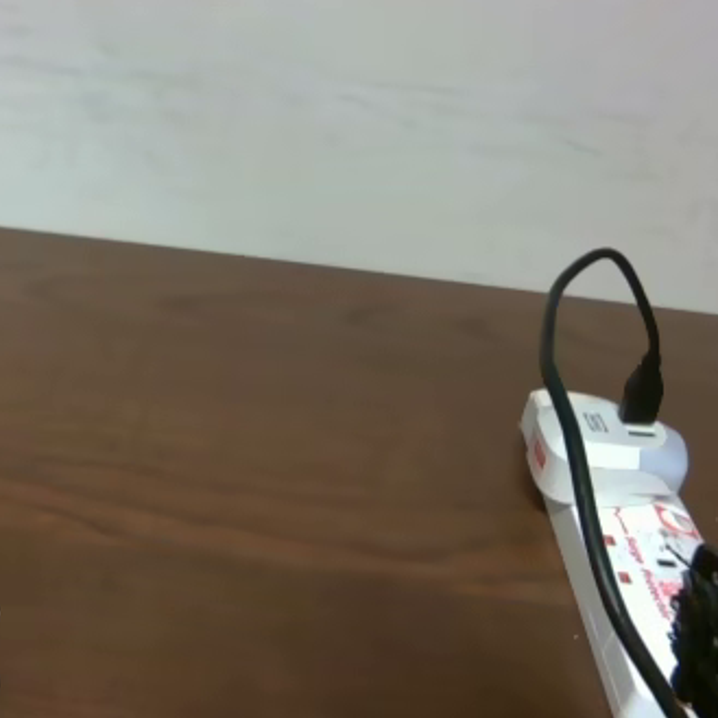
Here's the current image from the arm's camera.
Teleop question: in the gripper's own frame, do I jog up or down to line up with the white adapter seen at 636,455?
Down
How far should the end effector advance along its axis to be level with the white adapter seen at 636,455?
About 8.3 inches
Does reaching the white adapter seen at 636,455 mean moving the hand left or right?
Right
